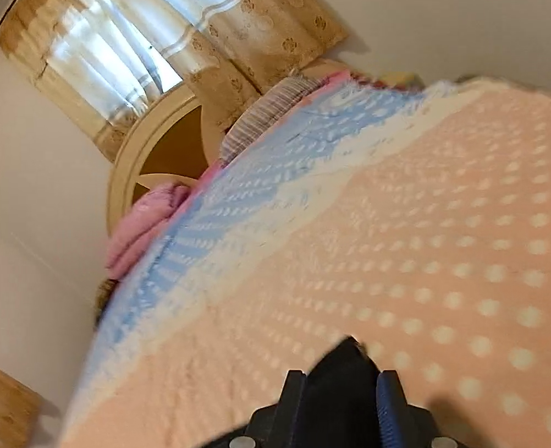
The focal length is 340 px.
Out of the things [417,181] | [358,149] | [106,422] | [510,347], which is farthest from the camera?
[106,422]

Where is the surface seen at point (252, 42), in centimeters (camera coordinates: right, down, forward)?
(-16.4, -97.9, 162.6)

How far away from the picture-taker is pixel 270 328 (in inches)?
11.58

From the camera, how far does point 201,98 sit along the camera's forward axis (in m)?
1.754

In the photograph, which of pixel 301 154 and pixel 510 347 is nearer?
pixel 510 347

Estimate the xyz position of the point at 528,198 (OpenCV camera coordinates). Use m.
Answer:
(0.139, -0.021, 0.151)

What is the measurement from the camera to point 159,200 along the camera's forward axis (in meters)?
1.702

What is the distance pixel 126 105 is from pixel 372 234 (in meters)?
2.011

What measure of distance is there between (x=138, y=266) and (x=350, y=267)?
1438mm

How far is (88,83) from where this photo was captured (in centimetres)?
171.8

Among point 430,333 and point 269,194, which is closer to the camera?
point 430,333

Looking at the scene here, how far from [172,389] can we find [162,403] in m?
0.029

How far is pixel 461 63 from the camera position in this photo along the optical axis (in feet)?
5.394

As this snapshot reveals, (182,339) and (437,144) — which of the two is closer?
(437,144)

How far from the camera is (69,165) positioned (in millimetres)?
1969

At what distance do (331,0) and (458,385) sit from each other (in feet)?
6.413

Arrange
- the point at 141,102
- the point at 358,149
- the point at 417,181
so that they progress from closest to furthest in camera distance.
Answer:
1. the point at 417,181
2. the point at 358,149
3. the point at 141,102

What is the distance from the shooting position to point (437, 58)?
64.89 inches

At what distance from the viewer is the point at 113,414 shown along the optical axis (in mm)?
560

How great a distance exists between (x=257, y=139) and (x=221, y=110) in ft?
1.578

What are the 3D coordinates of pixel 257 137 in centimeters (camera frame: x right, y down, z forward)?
(-9.2, -39.2, 150.6)

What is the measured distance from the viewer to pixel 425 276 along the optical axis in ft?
0.579

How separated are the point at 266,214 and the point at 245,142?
1.012m
